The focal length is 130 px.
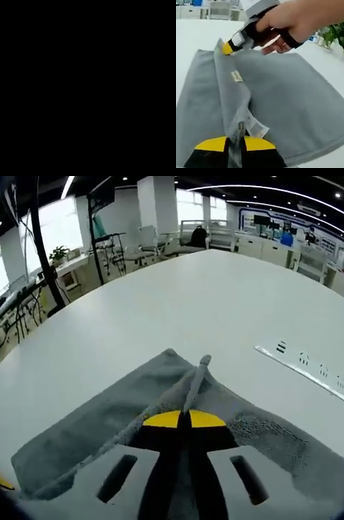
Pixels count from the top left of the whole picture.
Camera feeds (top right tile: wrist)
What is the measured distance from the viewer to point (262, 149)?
3.48 inches

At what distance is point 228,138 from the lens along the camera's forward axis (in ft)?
0.339

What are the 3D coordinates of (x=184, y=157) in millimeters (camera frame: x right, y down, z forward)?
(-83, 88, 115)

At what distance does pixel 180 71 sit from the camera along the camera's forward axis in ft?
0.812

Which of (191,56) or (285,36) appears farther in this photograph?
(191,56)

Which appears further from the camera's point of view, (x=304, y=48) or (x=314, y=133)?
(x=304, y=48)

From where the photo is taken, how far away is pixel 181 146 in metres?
0.125

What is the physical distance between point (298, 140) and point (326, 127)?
0.242 feet

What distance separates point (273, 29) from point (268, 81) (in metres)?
0.116

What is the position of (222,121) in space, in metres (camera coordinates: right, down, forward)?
(-0.051, 0.054, 0.173)

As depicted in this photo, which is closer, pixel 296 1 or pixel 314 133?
pixel 296 1

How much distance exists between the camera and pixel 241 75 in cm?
28.9

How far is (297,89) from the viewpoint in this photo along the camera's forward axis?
29.5cm

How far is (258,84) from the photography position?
0.276 metres

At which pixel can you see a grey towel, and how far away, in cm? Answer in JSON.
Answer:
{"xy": [294, 94], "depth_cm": 27.7}

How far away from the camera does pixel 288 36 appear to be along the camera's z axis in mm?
231

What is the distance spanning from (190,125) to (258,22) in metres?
0.210

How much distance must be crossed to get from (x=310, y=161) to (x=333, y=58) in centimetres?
66.3

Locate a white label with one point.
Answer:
(257, 126)
